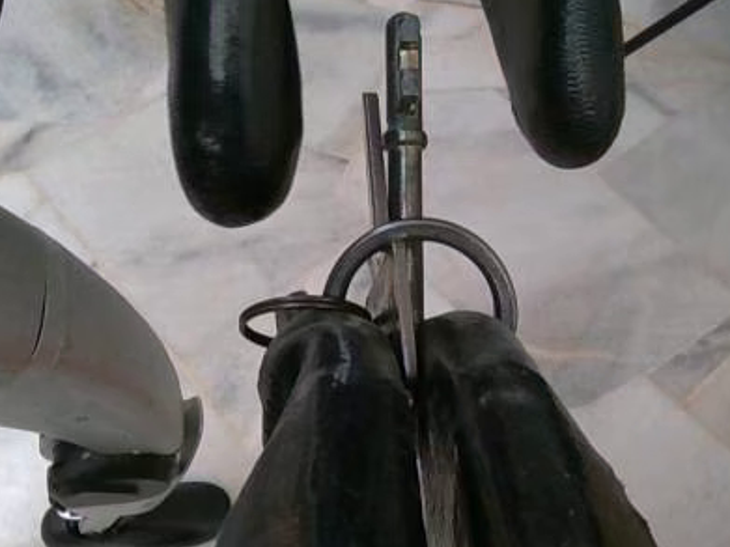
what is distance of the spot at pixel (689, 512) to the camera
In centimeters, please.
Approximately 83.6 cm
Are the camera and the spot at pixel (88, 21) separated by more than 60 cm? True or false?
True
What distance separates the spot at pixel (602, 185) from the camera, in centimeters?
Approximately 107.2 cm
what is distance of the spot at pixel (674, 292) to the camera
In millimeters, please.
Approximately 983 mm
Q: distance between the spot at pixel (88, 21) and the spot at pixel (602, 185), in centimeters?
Approximately 83.3 cm
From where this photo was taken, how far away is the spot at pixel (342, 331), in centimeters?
Approximately 8.4 cm
